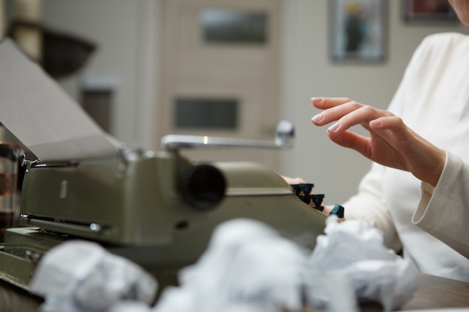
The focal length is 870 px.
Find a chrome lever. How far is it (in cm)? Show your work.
Pixel: (216, 141)
Endpoints: (161, 144), (293, 137)
Apparent span = sqrt((293 - 161)^2 + (144 - 137)^2) = 132 px
Actual span ≈ 10.9 cm
Depth = focal length * actual span / apparent span = 870 * 10.9 / 132 = 71.8 cm
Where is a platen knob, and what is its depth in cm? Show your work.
Pixel: (203, 186)
Endpoints: (199, 164), (207, 209)
Apparent span = sqrt((207 - 199)^2 + (209 - 164)^2) = 46 px
Actual span ≈ 3.7 cm
Depth = focal length * actual span / apparent span = 870 * 3.7 / 46 = 70.0 cm
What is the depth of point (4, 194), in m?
0.968
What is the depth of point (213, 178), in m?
0.713
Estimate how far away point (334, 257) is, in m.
0.742
